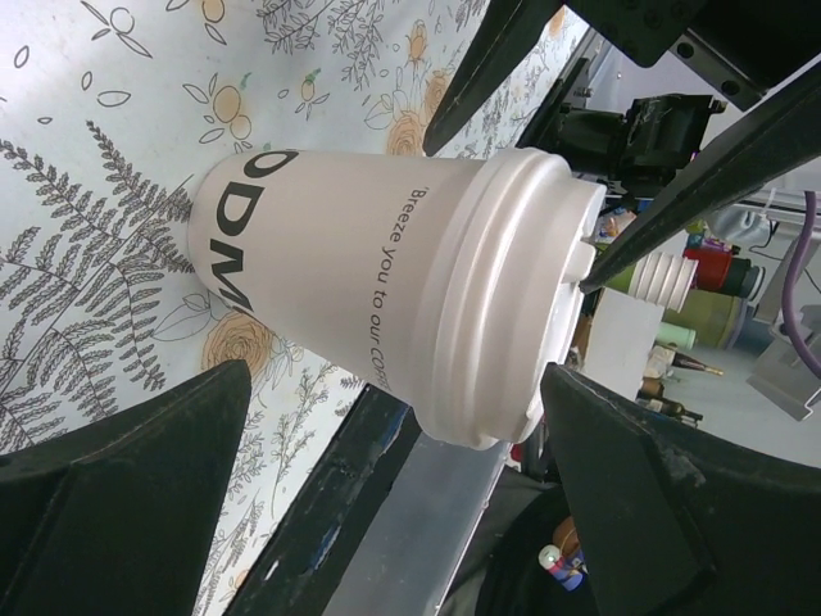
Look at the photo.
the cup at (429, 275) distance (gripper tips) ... 4 centimetres
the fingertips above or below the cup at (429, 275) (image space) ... below
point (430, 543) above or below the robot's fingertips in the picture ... below
